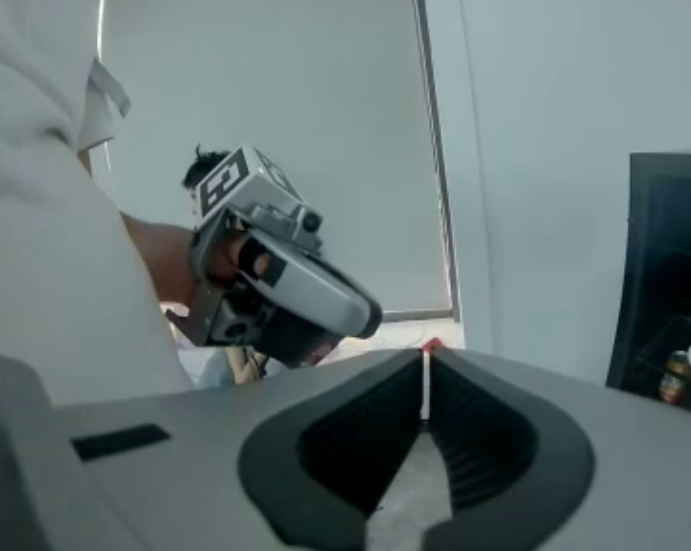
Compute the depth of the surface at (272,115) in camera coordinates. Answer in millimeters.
965 mm
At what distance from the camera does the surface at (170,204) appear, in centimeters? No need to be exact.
129 cm
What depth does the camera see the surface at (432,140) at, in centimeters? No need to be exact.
81 cm
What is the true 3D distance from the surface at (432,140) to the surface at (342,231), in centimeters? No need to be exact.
45 cm
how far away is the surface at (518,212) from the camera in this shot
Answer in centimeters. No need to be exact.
69 cm
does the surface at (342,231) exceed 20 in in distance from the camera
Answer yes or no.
yes
